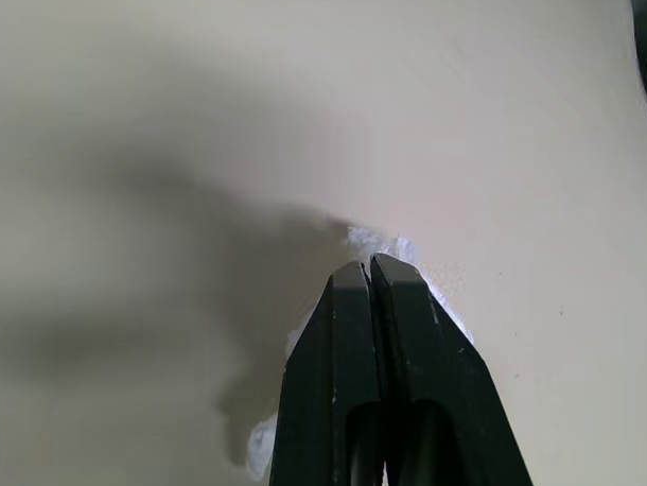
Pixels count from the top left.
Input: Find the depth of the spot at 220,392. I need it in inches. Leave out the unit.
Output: 4.3
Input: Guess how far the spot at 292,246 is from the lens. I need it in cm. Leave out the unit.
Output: 12.8
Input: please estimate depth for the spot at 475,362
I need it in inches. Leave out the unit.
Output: 2.4
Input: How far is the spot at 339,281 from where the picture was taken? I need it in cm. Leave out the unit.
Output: 7.7
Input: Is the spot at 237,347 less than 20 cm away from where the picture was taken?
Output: yep
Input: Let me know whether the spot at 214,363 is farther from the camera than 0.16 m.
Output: nope
